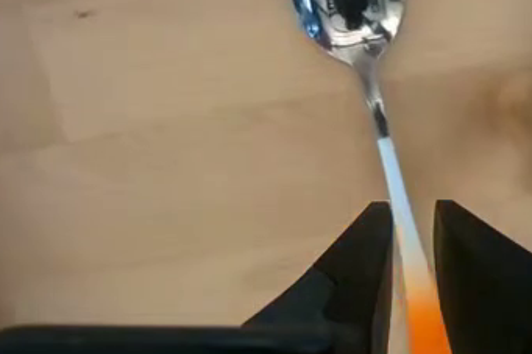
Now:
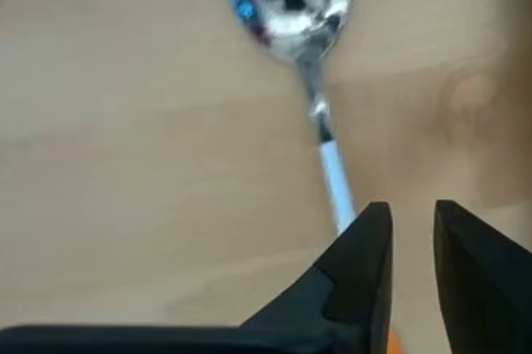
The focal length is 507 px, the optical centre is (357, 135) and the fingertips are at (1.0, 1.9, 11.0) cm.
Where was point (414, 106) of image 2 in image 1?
[464, 102]
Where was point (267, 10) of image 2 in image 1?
[330, 24]
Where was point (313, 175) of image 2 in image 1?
[371, 166]
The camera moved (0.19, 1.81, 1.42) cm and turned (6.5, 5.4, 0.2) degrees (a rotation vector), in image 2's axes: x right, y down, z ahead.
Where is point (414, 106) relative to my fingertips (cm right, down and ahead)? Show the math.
Same point in image 1: (464, 102)
Lens distortion: small
Without the rotation = (464, 102) rotated by (-6.5, -5.4, -0.2) degrees = (415, 159)
Disparity in y = 159 - 106 = 53 px
Pixels from centre = 159 - 135 = 24 px
Depth = (focal length · move down - pixels from centre · move ahead) / disparity = (507 · 1.81 - 24 · 1.42) / 53 = (917.67 - 34.08) / 53 = 883.59 / 53 = 16.7 cm
Right of the camera = (x - centre x) · depth / focal length = (414 - 357) · 16.7 / 507 = 1.9 cm
Down from the camera = (y - centre y) · depth / focal length = (106 - 135) · 16.7 / 507 = -1.0 cm
Offset = (right, down, depth) - fingertips = (1.9, -1.0, 16.7) - (1.0, 1.9, 11.0) = (0.9, -2.9, 5.7) cm
Is that point where the fingertips would close? no
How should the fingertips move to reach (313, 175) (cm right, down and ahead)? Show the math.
Same point in image 1: (371, 166)
Lens distortion: small
Without the rotation = (371, 166) rotated by (-6.5, -5.4, -0.2) degrees = (323, 225)
Disparity in y = 225 - 175 = 50 px
Pixels from centre = 225 - 135 = 90 px
Depth = (focal length · move down - pixels from centre · move ahead) / disparity = (507 · 1.81 - 90 · 1.42) / 50 = (917.67 - 127.8) / 50 = 789.87 / 50 = 15.8 cm
Right of the camera = (x - centre x) · depth / focal length = (313 - 357) · 15.8 / 507 = -1.4 cm
Down from the camera = (y - centre y) · depth / focal length = (175 - 135) · 15.8 / 507 = 1.2 cm
Offset = (right, down, depth) - fingertips = (-1.4, 1.2, 15.8) - (1.0, 1.9, 11.0) = (-2.4, -0.7, 4.8) cm
Is that point where the fingertips would close? no
